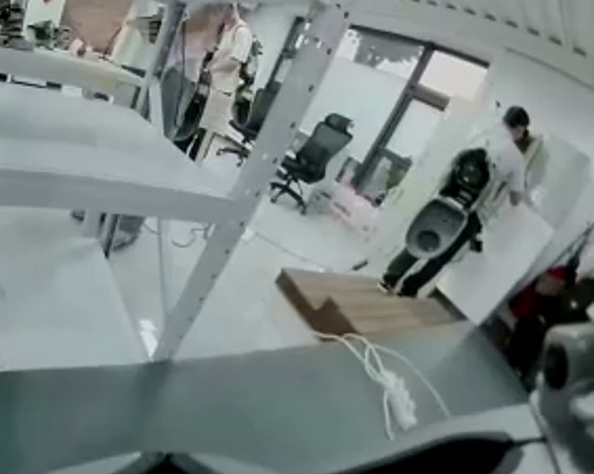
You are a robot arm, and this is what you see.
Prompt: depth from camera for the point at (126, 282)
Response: Looks like 118.2 cm.

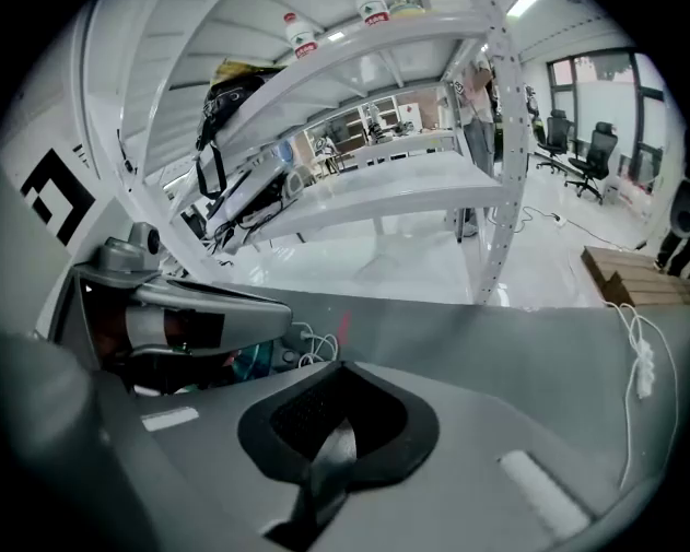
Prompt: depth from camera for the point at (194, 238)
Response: Looks like 114.9 cm.

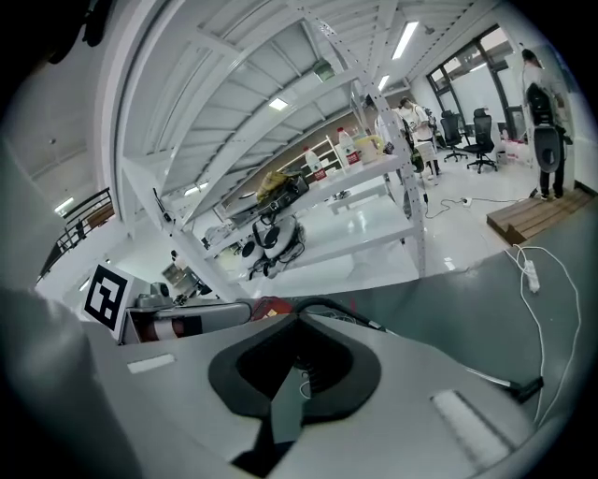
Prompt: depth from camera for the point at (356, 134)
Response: Looks like 62.5 cm.

